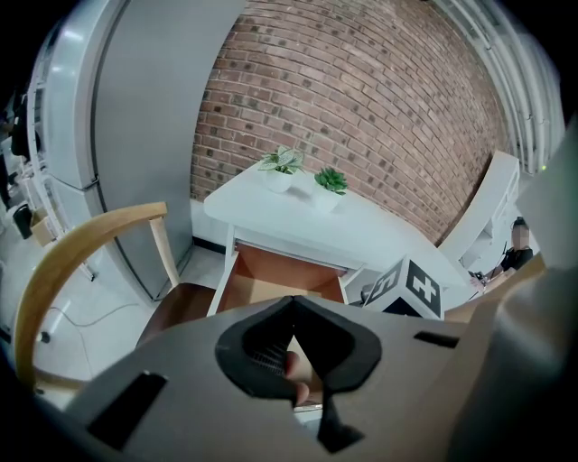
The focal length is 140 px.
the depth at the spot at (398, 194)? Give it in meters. 0.761 meters.
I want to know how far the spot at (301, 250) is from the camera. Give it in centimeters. 27.5 centimeters.
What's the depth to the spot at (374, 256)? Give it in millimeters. 217 millimeters.
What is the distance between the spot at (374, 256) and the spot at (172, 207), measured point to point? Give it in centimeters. 83.5 centimeters.
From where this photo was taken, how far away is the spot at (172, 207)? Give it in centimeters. 55.8 centimeters.
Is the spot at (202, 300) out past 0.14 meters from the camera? Yes.
